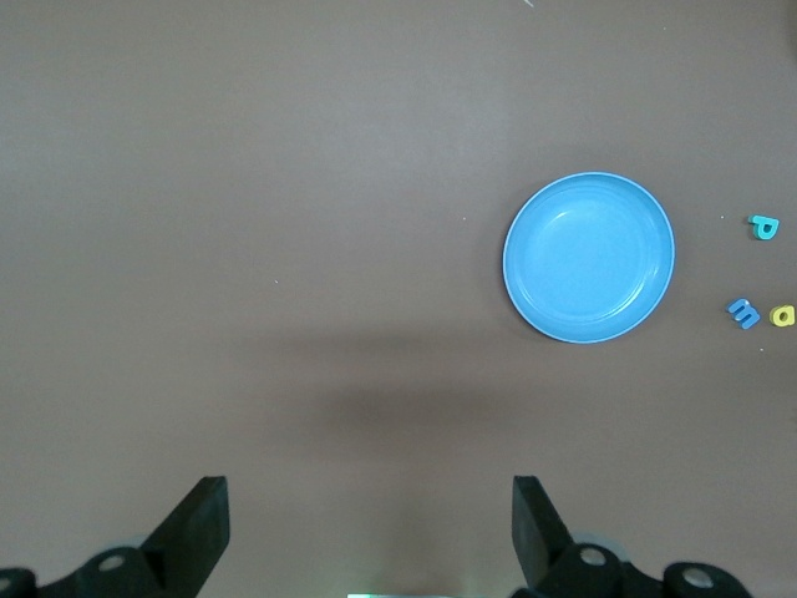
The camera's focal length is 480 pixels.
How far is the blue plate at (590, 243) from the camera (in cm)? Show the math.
Real size ≈ 19.6 cm
Opposite edges: (526, 319), (650, 195)
Apparent size = √((650 − 526)² + (319 − 195)²) = 175 px
Distance from the camera = focal length × real size ÷ apparent size = 480 × 19.6 ÷ 175 = 53.8 cm
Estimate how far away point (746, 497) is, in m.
0.626
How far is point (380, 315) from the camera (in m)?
0.591
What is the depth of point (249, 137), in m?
0.556
